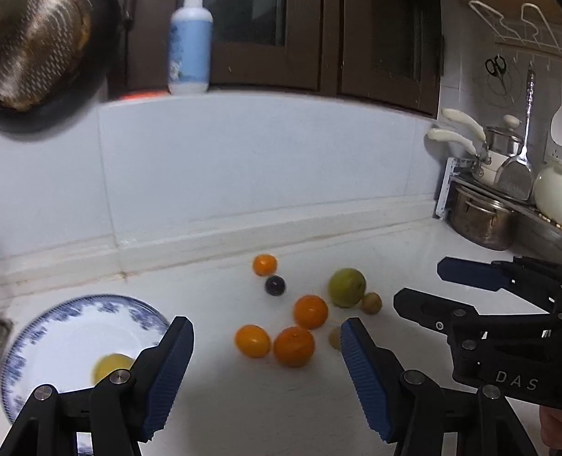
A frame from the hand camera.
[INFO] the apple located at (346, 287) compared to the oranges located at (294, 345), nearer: oranges
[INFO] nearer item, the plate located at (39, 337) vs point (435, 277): plate located at (39, 337)
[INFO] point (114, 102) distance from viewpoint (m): 0.290
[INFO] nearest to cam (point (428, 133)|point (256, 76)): point (256, 76)
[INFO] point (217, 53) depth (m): 0.379
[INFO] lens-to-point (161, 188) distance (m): 0.366
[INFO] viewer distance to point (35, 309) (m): 0.273
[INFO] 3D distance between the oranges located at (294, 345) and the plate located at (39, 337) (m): 0.300
